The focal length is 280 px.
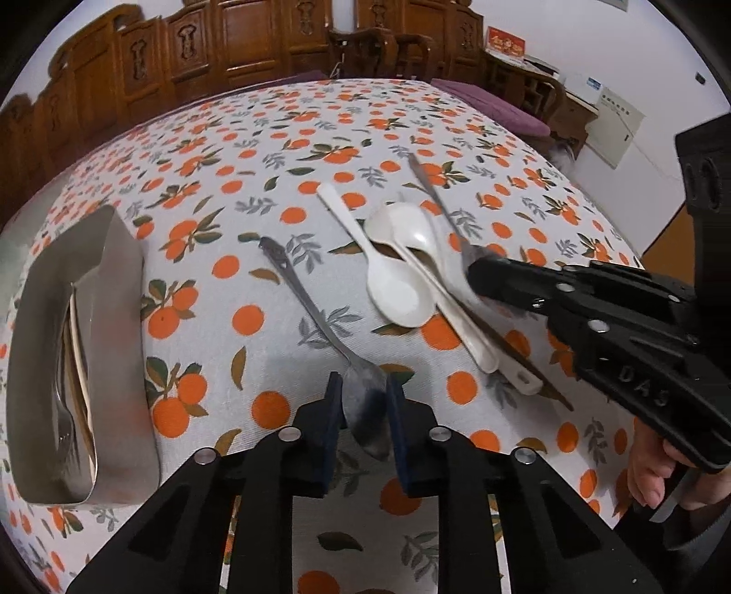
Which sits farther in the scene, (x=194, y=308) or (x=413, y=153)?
(x=413, y=153)

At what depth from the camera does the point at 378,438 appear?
0.394 ft

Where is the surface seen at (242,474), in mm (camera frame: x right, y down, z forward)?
(-35, 46, 64)

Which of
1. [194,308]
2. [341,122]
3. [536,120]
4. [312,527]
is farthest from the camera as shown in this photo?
[536,120]

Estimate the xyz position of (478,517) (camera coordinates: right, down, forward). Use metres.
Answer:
(0.025, 0.046, 0.047)

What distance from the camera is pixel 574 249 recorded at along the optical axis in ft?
0.747

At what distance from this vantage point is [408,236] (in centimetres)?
18.0

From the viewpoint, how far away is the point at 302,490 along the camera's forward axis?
66mm

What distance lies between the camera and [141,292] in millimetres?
162

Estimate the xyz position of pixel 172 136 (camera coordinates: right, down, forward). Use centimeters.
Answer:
(-30.5, -27.7, 30.3)

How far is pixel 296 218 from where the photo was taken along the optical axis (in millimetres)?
208

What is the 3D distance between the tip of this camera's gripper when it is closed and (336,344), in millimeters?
35

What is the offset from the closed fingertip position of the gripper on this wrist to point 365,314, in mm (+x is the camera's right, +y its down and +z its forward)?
(0, -33, 38)

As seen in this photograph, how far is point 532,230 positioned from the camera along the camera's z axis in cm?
23.1

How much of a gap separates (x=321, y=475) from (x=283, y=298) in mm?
122

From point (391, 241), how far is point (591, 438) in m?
0.200

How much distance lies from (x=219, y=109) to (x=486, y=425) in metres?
0.582

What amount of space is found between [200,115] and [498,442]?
1.964ft

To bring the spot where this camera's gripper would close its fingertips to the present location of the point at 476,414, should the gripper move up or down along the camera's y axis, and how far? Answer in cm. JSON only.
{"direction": "down", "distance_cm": 2.3}

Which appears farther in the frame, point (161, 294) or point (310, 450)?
point (161, 294)

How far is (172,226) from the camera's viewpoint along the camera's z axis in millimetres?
197

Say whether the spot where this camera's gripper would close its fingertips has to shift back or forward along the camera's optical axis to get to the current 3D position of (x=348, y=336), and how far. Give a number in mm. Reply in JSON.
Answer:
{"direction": "forward", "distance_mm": 30}

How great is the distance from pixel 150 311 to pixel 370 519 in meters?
0.189

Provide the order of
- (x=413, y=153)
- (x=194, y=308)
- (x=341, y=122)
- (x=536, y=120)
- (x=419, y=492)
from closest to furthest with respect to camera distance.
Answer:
1. (x=419, y=492)
2. (x=194, y=308)
3. (x=413, y=153)
4. (x=341, y=122)
5. (x=536, y=120)

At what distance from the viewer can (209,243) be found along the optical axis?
0.189m

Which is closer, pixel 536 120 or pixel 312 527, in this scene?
pixel 312 527

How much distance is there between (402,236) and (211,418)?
16.1cm
